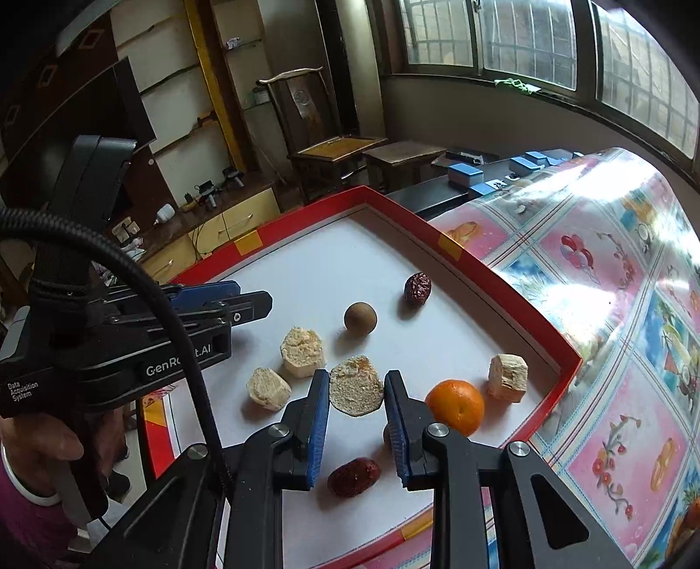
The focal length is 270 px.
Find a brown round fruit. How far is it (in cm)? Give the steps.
Pixel: (361, 317)
Endpoints: (348, 307), (372, 331)
Size in pixels = √((372 − 348)² + (331 − 307)²) = 34 px
Real size ≈ 2.1 cm
Depth = focal length × real size ÷ size in pixels = 270 × 2.1 ÷ 34 = 16.7 cm
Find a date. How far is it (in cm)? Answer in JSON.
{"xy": [351, 479], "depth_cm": 11.5}
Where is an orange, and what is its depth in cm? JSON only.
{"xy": [455, 404], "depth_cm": 12.1}
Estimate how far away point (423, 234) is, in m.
0.23
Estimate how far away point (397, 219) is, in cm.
24.8
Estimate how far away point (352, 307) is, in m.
0.17
